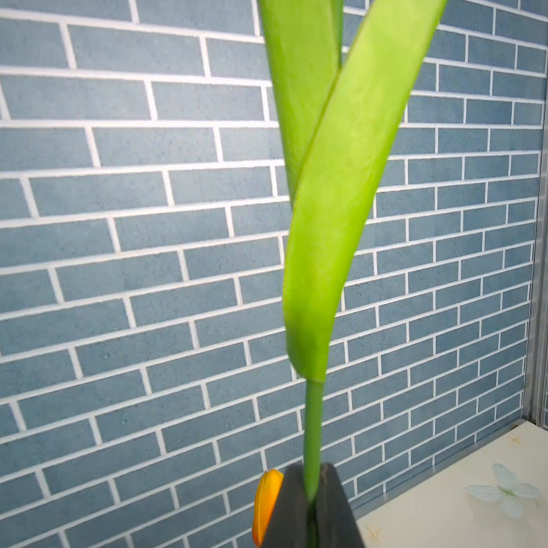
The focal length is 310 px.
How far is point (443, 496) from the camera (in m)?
0.535
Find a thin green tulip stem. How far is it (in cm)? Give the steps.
Location: (314, 387)
Edges: (309, 504), (314, 381)
Apparent span = √((314 − 309)² + (504 − 381)²) = 123 px
Actual span ≈ 3.0 cm
Depth = focal length × actual span / apparent span = 310 × 3.0 / 123 = 7.6 cm
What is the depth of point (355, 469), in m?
0.532
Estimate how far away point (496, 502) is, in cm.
51.7
